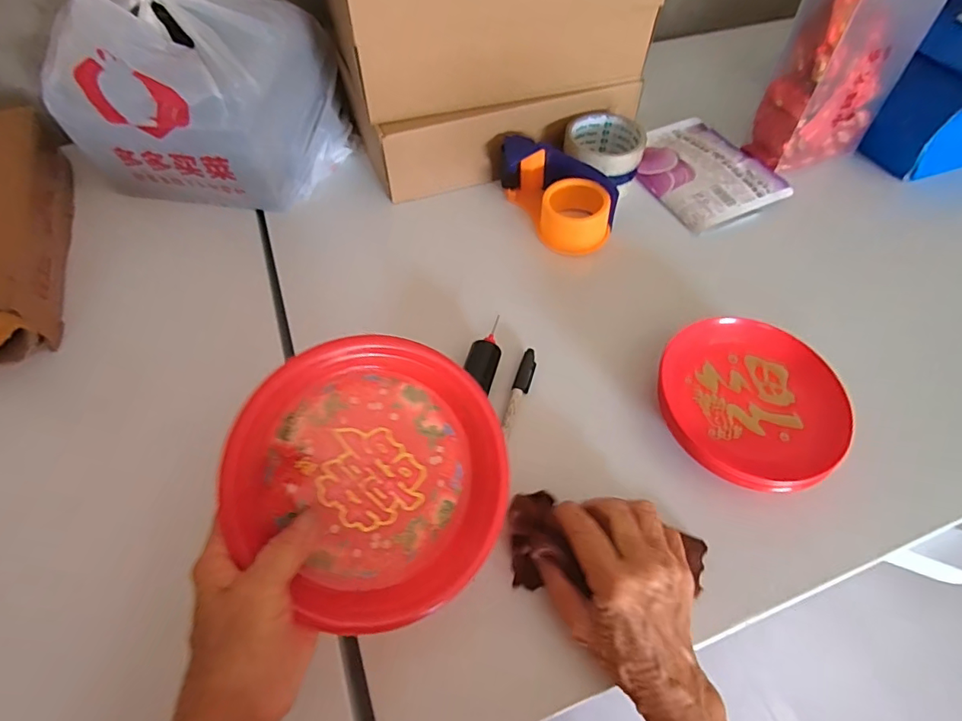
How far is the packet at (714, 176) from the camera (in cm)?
62.0
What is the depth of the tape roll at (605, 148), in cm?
59.2
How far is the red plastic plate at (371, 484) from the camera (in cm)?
31.1
